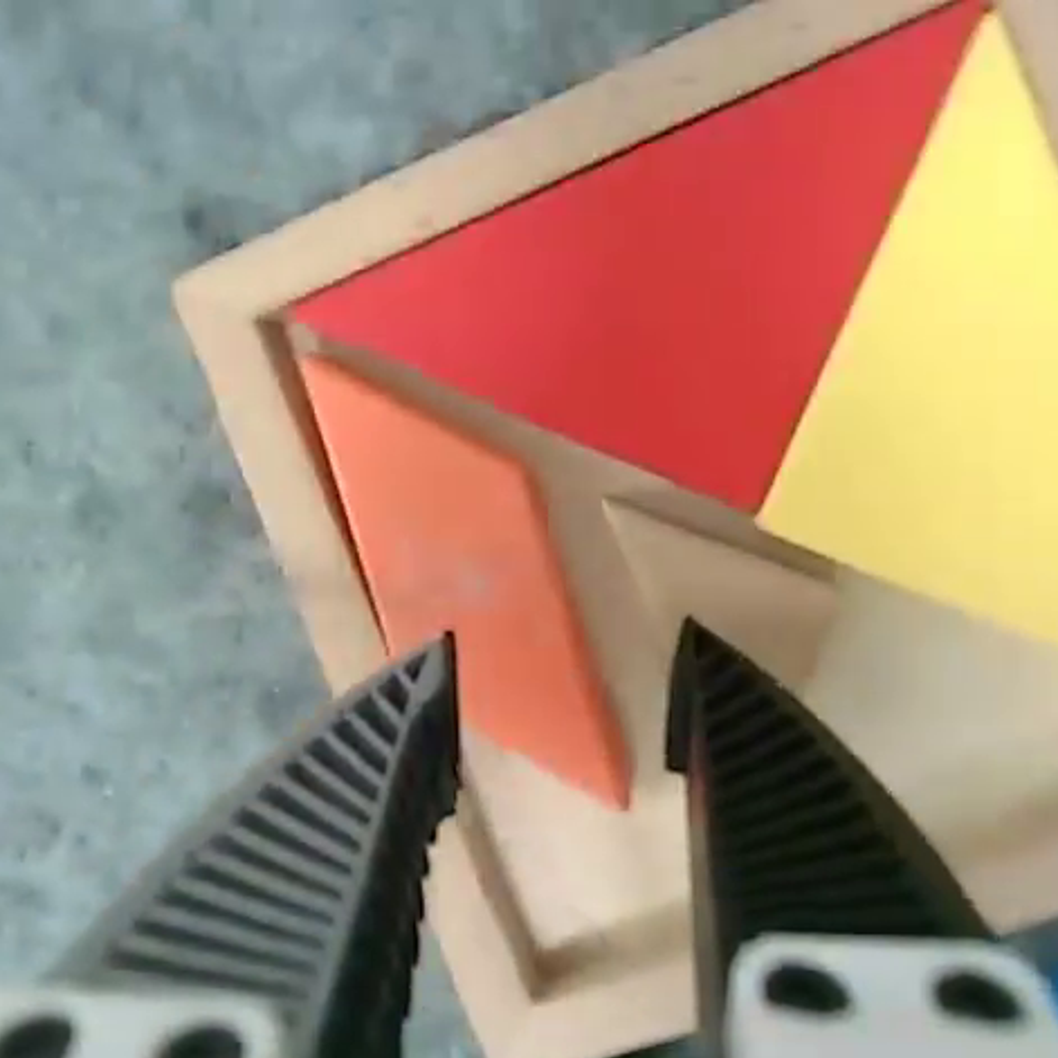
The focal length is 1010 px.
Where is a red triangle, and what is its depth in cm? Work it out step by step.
Pixel: (679, 295)
Edge pixels: (630, 151), (775, 467)
Size in pixels = √((775 - 630)² + (467 - 151)²) = 348 px
Physical size ≈ 4.6 cm
Distance = focal length × physical size / size in pixels = 1010 × 4.6 / 348 = 13.4 cm
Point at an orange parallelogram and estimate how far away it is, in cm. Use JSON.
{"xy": [466, 573], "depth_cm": 14.4}
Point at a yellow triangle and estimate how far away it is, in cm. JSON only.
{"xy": [993, 405], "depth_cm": 13.2}
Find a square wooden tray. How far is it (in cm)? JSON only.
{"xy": [241, 371], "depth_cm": 14.6}
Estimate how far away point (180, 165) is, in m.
0.154
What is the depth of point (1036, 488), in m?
0.132
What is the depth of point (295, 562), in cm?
14.7
